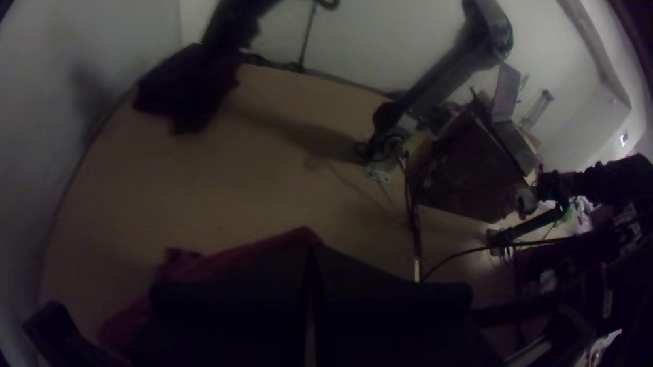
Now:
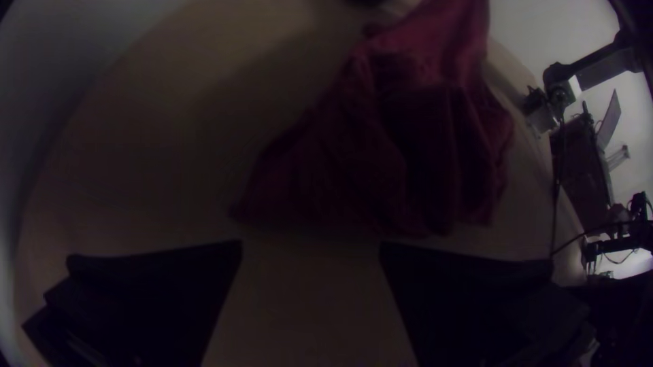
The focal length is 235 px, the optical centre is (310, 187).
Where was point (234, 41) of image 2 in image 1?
[113, 213]
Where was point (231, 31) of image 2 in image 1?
[110, 203]
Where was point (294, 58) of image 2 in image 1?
[147, 221]
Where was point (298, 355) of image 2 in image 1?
out of view
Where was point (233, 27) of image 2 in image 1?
[110, 199]
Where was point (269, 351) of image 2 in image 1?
out of view
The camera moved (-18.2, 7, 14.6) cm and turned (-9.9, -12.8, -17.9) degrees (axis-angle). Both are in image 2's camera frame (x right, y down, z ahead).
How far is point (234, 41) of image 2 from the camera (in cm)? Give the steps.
Match in image 1: (113, 213)
Lens distortion: too large to triangulate
Depth by eye ≈ 24.6 cm
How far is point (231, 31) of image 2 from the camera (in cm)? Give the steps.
Match in image 1: (110, 203)
Lens distortion: too large to triangulate
Depth by eye ≈ 25.1 cm
